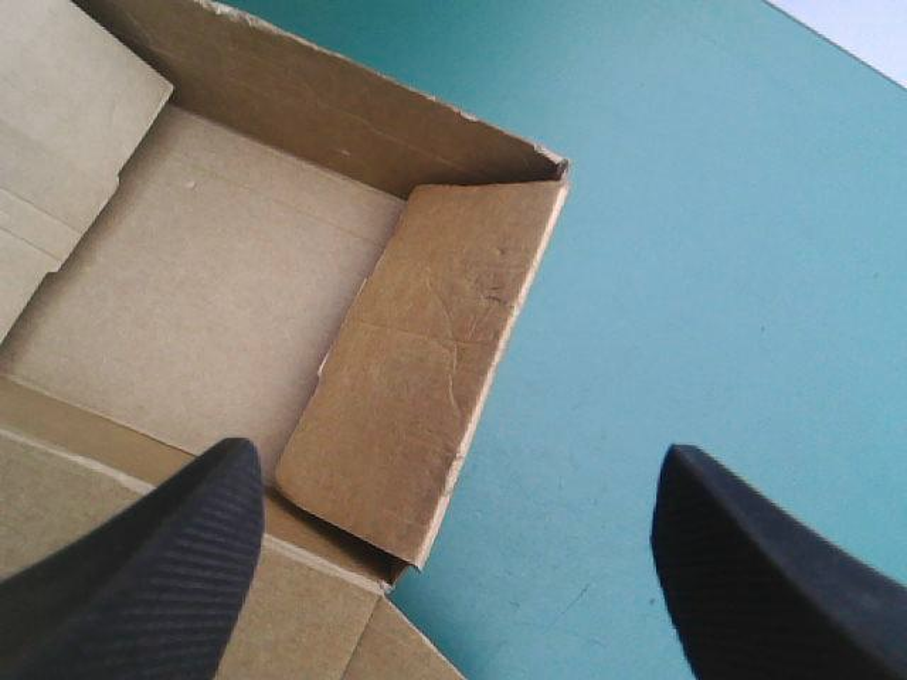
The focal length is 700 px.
Prompt: how far left-right is the box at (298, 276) relative to the hand
Answer in inches. Number only. Use signs: + is right.
Response: -3.5

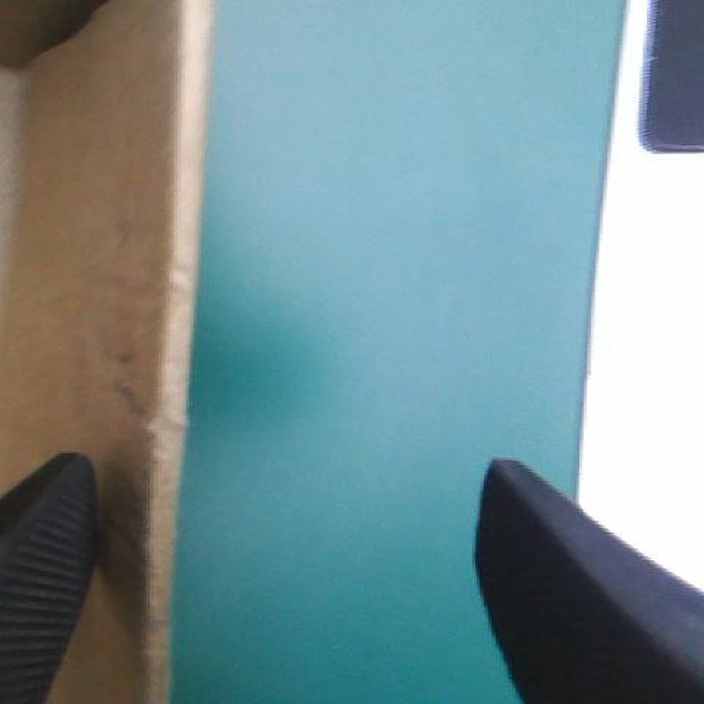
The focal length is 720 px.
Prompt: how far left-right is the box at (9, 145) relative to the hand
Answer in inches. Number only. Count right as positive.
Response: -2.9

